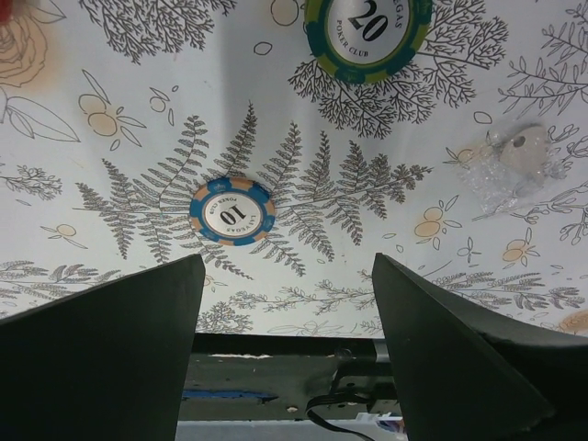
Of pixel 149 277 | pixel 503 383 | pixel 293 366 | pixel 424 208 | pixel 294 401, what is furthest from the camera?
pixel 294 401

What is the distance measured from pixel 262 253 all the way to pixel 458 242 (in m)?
0.10

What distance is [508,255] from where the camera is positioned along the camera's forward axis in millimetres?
200

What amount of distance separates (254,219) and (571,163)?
147 mm

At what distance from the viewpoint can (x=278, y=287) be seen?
21.1cm

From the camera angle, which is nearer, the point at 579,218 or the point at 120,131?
the point at 120,131

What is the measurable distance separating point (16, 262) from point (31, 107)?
97mm

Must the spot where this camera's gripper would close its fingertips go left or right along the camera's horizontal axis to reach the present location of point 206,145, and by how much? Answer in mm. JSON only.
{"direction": "left", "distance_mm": 33}

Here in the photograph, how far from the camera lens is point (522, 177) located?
0.16 metres

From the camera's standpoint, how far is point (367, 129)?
5.72 inches

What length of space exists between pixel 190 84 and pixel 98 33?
32mm

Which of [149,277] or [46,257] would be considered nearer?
[149,277]

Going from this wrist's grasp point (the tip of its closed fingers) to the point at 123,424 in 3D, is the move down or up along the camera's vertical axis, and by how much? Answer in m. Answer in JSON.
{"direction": "down", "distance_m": 0.029}

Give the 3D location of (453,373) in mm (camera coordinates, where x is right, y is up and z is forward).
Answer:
(36, -34, 79)

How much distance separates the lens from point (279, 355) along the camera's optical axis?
260mm

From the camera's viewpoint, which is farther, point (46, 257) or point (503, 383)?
point (46, 257)

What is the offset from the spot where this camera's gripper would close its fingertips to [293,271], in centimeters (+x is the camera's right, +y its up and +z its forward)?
(0.3, -1.0, 5.2)

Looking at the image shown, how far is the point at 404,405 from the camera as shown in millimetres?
108

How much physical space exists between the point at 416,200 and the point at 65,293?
0.20 m

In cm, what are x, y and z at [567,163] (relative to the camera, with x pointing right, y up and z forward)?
(12.4, 2.6, 16.0)

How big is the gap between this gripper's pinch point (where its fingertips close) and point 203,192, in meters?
0.05

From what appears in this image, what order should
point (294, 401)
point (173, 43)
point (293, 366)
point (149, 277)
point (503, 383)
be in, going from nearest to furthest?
1. point (503, 383)
2. point (149, 277)
3. point (173, 43)
4. point (293, 366)
5. point (294, 401)

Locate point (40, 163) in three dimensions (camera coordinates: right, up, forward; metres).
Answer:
(-0.106, 0.024, 0.151)

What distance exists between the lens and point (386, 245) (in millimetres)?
191

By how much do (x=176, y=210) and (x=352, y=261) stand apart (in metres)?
0.10

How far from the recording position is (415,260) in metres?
0.20

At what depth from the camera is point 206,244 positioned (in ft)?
0.61
